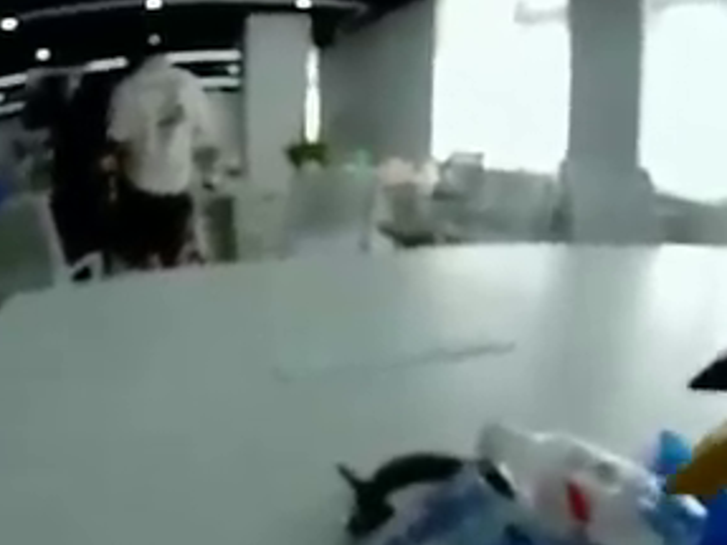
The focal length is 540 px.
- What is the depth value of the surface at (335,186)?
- Around 2.34 metres.
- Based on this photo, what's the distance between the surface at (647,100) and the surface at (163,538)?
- ~3.01 metres
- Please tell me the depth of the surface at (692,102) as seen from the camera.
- Looks like 2.27 metres.
